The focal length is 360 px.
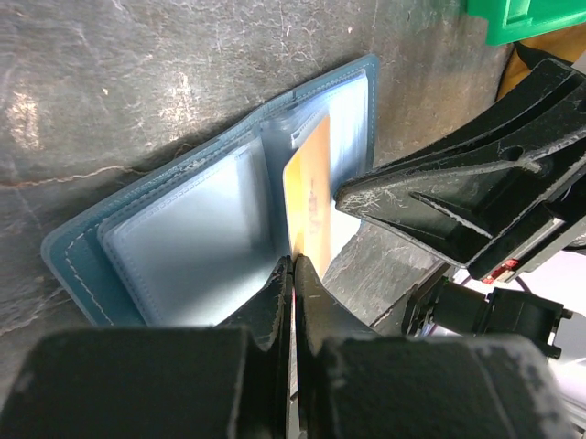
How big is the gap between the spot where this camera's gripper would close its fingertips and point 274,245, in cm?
1.2

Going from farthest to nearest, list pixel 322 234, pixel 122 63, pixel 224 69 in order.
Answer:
1. pixel 322 234
2. pixel 224 69
3. pixel 122 63

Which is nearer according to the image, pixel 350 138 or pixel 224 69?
pixel 224 69

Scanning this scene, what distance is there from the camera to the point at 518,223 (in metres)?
0.174

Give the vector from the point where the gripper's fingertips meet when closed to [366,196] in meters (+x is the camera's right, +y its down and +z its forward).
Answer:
(0.035, -0.032, 0.026)

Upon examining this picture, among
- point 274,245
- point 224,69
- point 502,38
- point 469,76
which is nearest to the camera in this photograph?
point 224,69

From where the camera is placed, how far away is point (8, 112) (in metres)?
0.075

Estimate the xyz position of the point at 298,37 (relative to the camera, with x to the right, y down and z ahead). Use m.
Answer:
(0.000, -0.070, 0.138)

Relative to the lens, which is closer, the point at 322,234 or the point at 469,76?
the point at 322,234

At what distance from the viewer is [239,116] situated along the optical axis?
0.126m

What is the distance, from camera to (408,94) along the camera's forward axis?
23.9 cm

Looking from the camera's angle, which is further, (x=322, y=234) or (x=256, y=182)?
(x=322, y=234)

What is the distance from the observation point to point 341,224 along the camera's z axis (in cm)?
19.6

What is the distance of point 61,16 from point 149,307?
0.248ft

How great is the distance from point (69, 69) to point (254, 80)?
2.37 inches

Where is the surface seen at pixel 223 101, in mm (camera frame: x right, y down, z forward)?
(-25, -40, 119)

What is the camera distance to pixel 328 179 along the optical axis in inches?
6.53

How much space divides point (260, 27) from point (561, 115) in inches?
5.17

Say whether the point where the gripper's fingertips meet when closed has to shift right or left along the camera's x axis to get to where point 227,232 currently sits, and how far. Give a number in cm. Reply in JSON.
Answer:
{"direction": "left", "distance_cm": 2.2}

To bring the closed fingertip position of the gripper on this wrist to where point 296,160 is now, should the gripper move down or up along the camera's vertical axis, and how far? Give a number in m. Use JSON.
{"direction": "up", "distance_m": 0.041}

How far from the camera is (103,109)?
89 millimetres

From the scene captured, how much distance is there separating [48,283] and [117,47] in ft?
0.205

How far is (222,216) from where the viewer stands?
119 millimetres

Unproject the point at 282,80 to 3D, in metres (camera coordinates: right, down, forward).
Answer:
(-0.006, -0.054, 0.138)

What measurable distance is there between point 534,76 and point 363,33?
0.280ft

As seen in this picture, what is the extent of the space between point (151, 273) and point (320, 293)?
0.159 ft

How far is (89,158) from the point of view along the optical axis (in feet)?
0.295
